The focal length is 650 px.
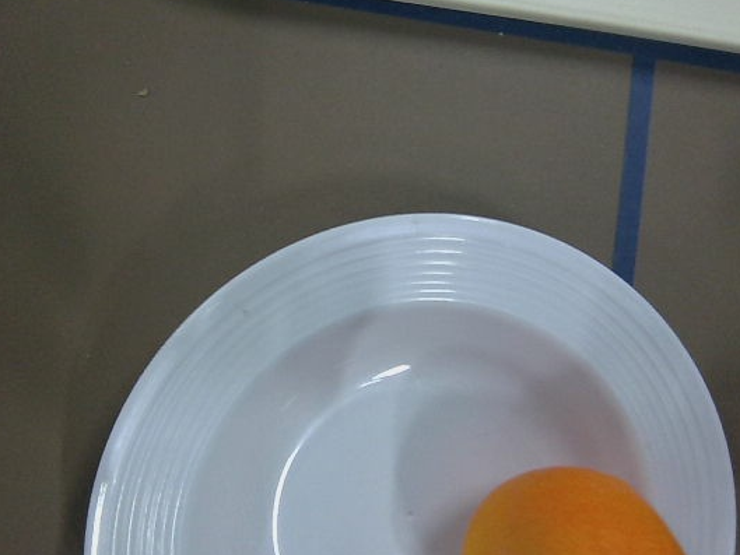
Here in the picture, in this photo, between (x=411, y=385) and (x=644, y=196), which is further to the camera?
(x=644, y=196)

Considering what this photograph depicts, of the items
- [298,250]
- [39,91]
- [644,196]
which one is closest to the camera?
[298,250]

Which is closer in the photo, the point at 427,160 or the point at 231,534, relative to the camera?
the point at 231,534

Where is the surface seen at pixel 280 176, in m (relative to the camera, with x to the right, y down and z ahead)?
(-0.033, -0.037, 0.241)

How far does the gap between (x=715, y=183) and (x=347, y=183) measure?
6.01 inches

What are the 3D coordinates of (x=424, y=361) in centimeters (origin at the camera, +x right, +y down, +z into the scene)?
(2.0, 3.0, 23.4)

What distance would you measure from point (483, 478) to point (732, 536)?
3.53 inches

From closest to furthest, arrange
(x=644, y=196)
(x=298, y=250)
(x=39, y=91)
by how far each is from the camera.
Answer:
(x=298, y=250) < (x=39, y=91) < (x=644, y=196)

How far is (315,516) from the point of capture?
231mm

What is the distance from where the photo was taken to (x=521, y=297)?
0.735 feet

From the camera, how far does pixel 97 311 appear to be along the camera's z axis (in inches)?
9.02

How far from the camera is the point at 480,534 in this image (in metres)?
0.214

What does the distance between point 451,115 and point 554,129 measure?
4.2cm

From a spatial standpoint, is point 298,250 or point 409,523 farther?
point 409,523

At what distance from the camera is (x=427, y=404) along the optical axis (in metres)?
0.239

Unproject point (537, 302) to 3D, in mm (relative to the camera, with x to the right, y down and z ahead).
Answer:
(57, 9, 225)

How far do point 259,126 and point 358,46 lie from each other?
48 millimetres

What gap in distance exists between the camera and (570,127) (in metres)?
0.262

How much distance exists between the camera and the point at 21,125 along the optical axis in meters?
0.225

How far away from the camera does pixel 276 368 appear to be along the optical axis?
21.3 cm

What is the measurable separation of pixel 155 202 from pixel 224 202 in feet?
0.080

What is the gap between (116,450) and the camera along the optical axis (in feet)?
0.640

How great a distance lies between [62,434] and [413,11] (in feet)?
0.665
